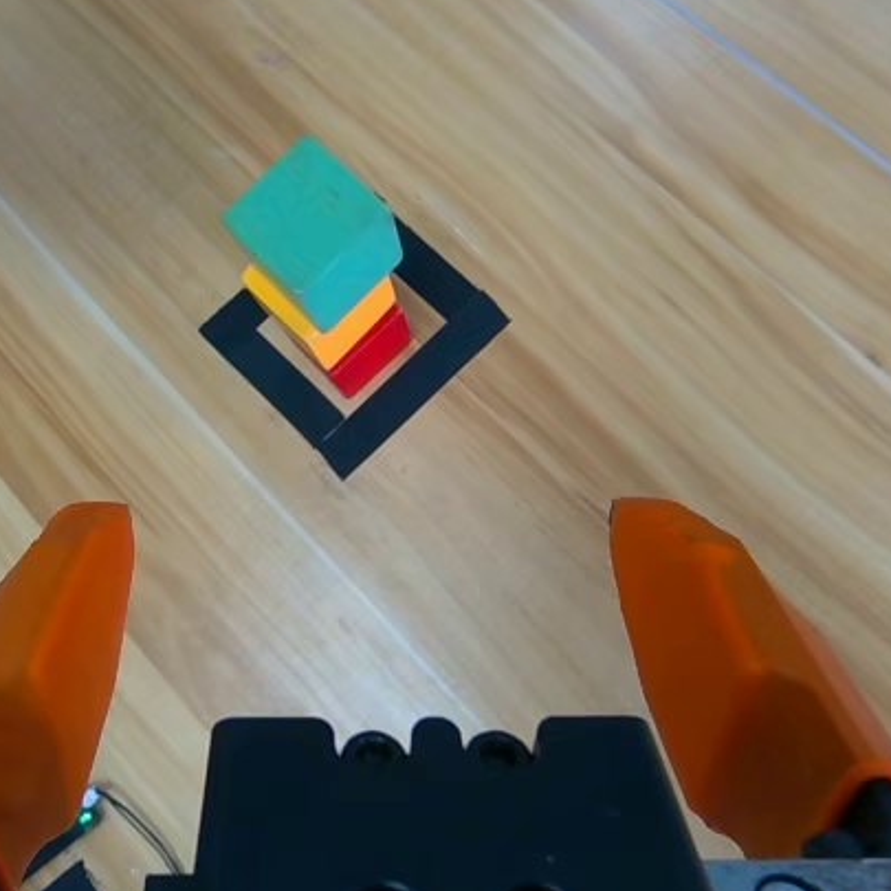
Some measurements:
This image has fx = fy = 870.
Operator: Width across the rectangular block at [311, 223], please. Answer in a sentence.
Robot: The breadth of the rectangular block at [311, 223] is about 5.1 cm.
